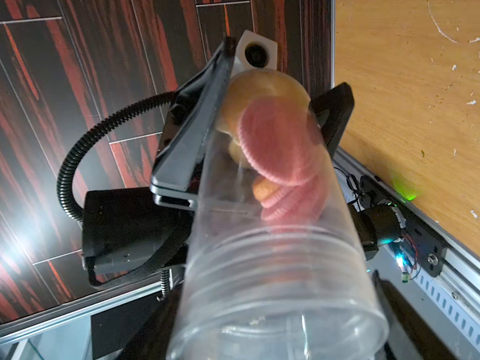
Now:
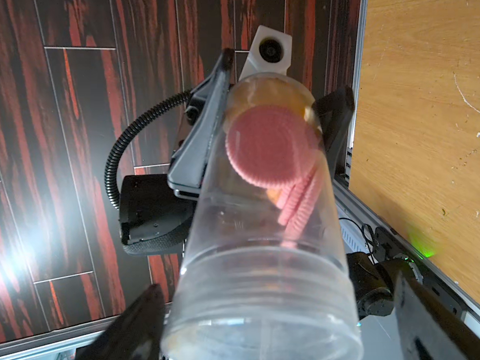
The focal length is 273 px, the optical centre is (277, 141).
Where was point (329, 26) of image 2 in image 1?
out of view
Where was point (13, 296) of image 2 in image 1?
[15, 278]
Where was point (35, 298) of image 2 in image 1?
[37, 277]
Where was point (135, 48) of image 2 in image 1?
[84, 14]
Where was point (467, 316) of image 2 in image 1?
[447, 252]
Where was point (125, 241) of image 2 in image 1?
moved
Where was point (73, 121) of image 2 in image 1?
[33, 102]
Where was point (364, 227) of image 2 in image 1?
[349, 176]
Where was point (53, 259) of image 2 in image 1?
[47, 240]
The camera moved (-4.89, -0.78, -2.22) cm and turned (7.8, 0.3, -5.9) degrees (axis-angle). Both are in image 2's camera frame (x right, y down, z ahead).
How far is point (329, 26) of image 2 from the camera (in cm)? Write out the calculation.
In image 1: out of view, so can't triangulate
Depth by eye ~ 64.3 cm
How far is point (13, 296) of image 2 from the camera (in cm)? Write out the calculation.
In image 1: (15, 278)
Lens distortion: small, but non-square pixels can throw off triangulation
Depth by eye ~ 59.6 cm
